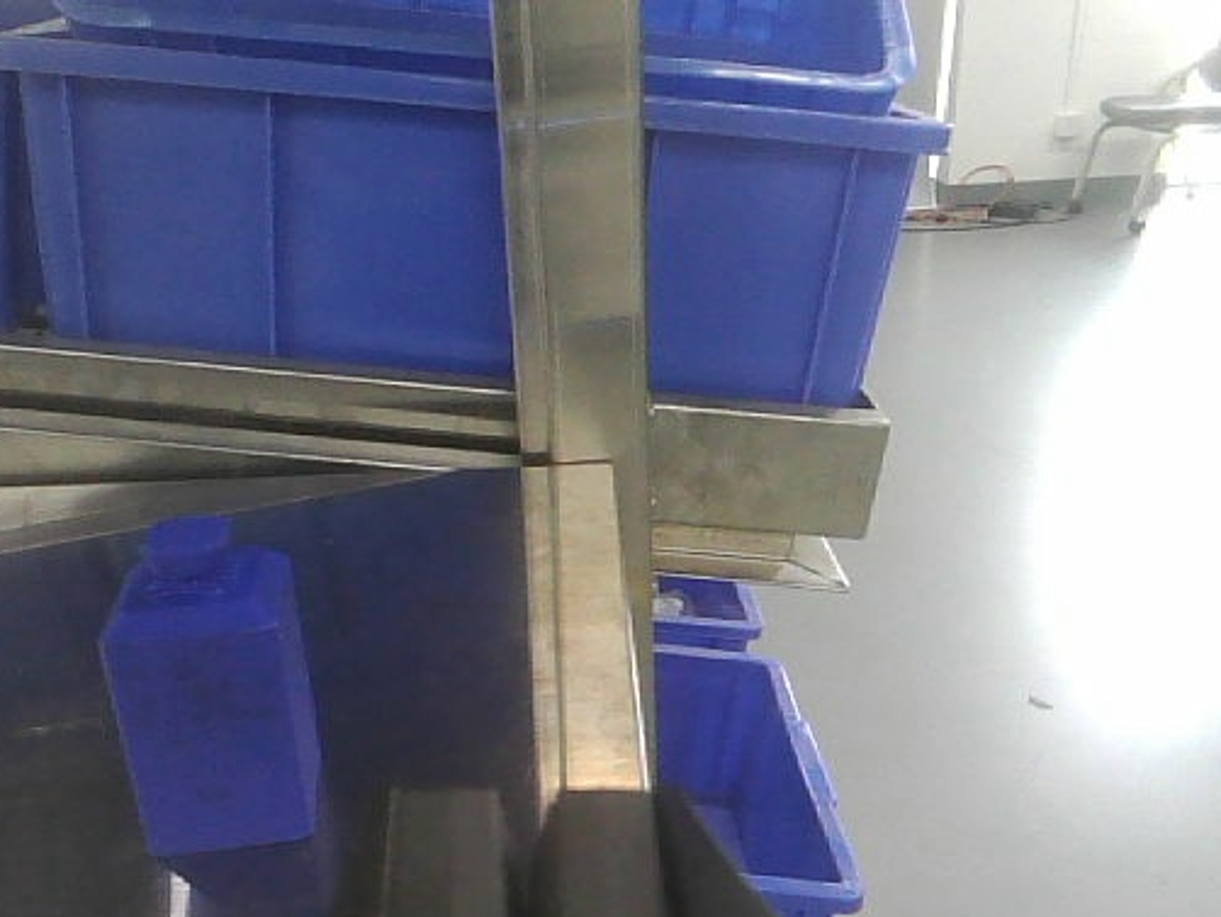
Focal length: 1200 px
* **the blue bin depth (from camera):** 1.232 meters.
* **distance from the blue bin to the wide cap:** 0.993 meters.
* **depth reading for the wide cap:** 0.327 meters.
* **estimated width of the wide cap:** 0.021 meters.
